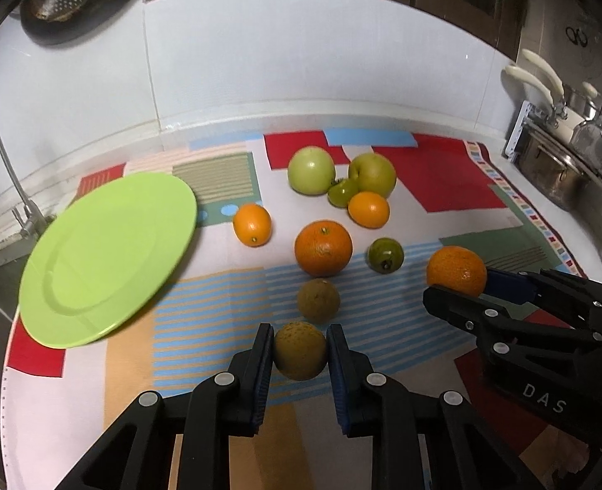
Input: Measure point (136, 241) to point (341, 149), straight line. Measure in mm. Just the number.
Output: 277
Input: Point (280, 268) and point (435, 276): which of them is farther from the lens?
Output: point (280, 268)
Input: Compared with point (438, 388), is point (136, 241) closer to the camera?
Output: no
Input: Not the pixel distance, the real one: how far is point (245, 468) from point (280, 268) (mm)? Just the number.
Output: 140
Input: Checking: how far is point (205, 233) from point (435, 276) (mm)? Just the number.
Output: 184
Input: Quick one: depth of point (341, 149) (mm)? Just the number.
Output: 336
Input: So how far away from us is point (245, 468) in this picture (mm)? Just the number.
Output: 95
